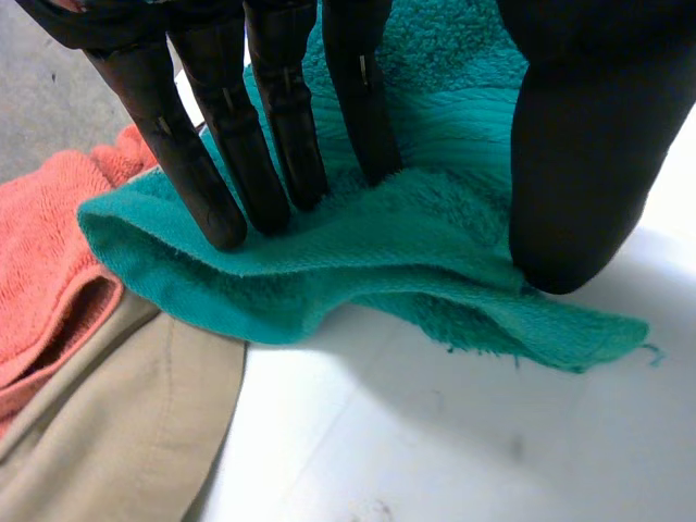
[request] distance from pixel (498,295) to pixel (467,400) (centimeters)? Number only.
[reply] 3.2
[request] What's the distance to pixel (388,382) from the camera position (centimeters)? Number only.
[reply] 13.3
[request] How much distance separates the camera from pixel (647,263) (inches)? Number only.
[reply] 4.2
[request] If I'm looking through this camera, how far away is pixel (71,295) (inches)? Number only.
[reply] 6.7
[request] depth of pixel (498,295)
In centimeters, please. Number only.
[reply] 10.5
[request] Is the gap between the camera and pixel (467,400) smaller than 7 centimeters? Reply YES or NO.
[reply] NO.
